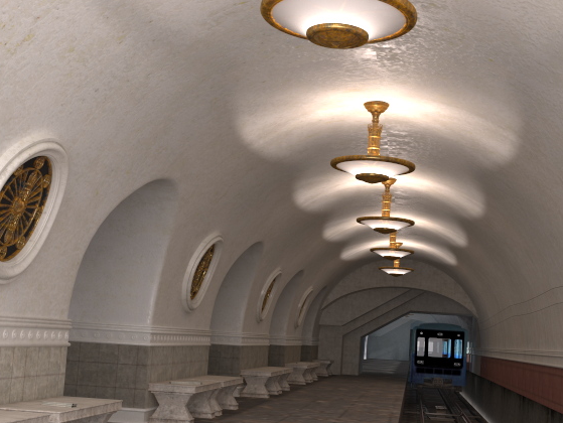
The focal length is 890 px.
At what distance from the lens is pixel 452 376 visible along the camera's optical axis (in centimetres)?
3433

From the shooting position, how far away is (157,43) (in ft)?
24.1

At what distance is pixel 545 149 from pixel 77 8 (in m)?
5.31

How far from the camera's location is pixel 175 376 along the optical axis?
12578 millimetres

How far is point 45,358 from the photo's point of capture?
8180 mm

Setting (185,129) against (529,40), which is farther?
(185,129)

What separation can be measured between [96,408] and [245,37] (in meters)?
3.48

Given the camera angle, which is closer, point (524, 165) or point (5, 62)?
point (5, 62)

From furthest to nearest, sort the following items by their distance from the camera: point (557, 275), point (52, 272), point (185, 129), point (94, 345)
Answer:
point (557, 275)
point (94, 345)
point (185, 129)
point (52, 272)

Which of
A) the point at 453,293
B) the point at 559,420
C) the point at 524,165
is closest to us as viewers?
the point at 524,165

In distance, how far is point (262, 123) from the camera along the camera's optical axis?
10.5 meters

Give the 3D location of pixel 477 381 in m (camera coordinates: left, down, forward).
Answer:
(-7.06, 6.10, 31.49)

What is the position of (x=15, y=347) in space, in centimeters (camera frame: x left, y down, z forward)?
(221, 114, 757)

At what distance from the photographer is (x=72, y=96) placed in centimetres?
706

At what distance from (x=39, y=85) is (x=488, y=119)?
17.1 ft

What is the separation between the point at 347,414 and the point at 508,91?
7.35 m

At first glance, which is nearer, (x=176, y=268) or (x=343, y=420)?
(x=176, y=268)

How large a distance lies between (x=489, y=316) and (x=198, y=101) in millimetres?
17766

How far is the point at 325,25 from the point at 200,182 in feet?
18.3

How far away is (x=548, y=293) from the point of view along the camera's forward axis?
14023 millimetres

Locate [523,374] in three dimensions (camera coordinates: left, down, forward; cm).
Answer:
(-497, 334, 1795)

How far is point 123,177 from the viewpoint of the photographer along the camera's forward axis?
890 centimetres

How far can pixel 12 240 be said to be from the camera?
725 centimetres
